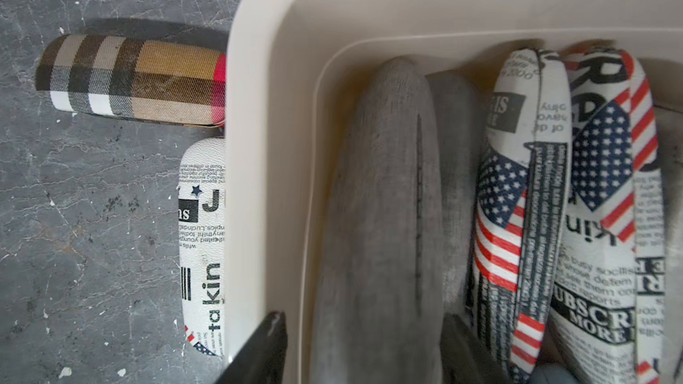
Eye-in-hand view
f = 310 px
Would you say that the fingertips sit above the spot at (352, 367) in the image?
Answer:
Yes.
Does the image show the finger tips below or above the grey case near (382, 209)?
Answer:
In the image, the finger tips are below the grey case near (382, 209).
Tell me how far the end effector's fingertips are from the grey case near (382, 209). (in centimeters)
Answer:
3.8 cm from the fingertips.
